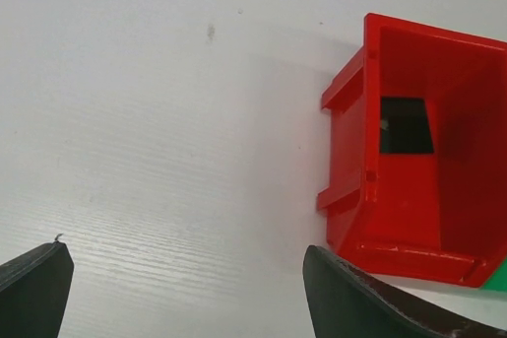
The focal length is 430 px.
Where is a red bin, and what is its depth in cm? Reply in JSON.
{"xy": [426, 199], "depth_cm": 35.7}
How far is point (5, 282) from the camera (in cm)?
10.3
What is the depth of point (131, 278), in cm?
31.0
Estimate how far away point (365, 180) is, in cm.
26.7
